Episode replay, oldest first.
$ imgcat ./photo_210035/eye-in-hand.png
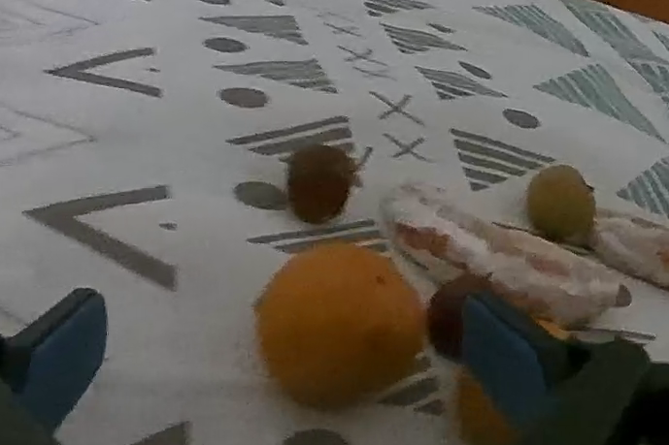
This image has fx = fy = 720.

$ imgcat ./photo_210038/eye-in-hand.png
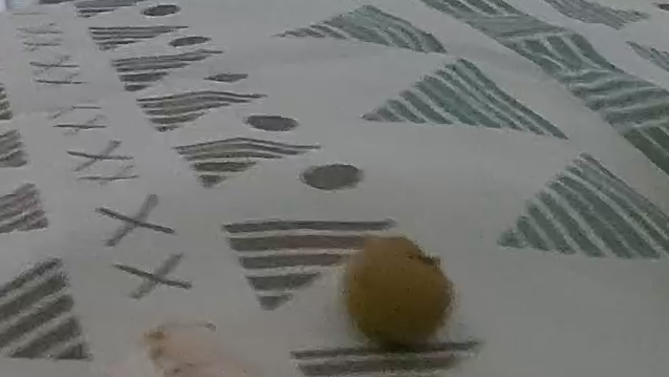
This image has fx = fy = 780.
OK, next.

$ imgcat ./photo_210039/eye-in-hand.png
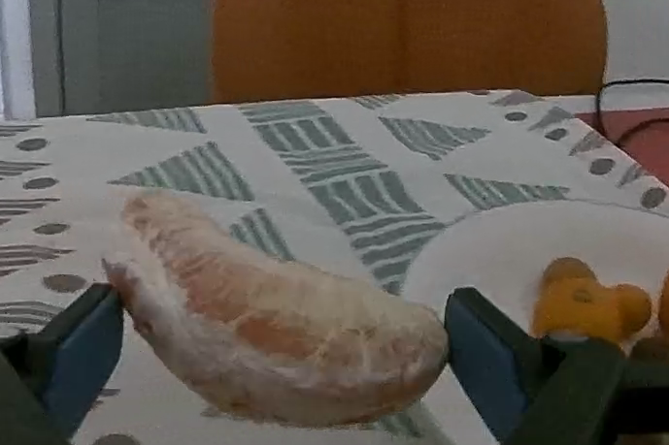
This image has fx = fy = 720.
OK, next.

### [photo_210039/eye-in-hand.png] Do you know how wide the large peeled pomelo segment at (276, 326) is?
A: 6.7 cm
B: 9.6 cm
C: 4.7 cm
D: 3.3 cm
D

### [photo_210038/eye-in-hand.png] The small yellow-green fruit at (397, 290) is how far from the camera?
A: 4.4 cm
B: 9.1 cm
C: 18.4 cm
C

